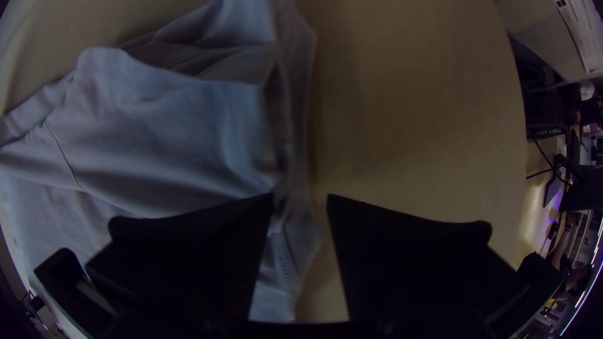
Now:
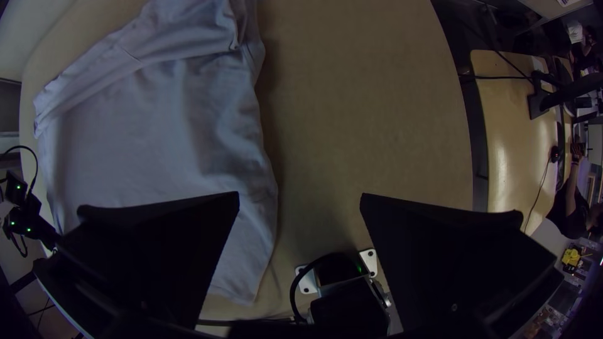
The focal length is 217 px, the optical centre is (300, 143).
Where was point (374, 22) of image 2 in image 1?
[478, 169]
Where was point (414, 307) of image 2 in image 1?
on the gripper
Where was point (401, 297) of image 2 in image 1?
on the gripper
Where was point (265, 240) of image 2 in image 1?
out of view
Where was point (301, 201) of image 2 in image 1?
out of view
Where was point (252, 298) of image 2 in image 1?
out of view
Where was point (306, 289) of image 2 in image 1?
out of view
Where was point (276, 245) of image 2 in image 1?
out of view
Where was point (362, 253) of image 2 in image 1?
out of view
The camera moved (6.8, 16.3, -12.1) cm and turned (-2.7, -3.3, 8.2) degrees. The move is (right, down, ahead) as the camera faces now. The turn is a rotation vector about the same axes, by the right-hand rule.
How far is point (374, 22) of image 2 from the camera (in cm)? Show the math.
Same point in image 1: (478, 169)
Lens distortion: too large to triangulate
Depth by eye ~ 25.8 cm
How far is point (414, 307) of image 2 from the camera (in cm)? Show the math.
Same point in image 1: it moves with the camera, so can't triangulate
Depth by eye ~ 5.8 cm
